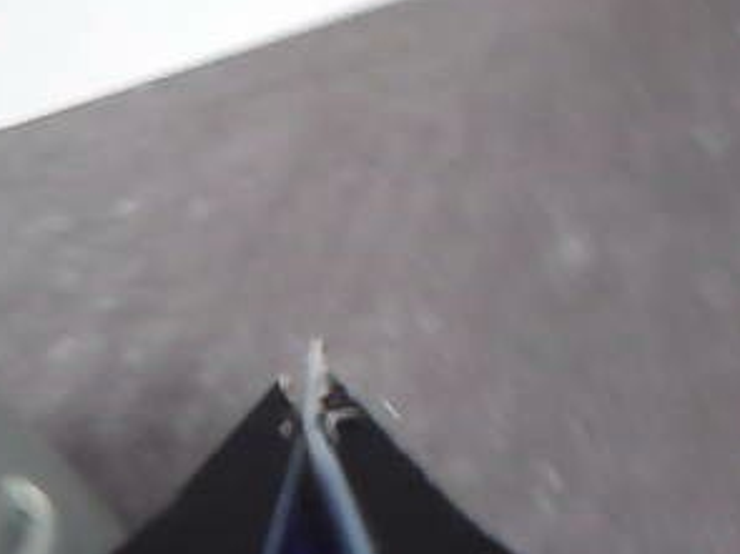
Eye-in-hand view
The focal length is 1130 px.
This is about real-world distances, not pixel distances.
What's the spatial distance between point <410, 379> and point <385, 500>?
40.4 cm
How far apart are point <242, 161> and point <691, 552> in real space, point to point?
43.8 cm
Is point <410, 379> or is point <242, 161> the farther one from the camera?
point <242, 161>
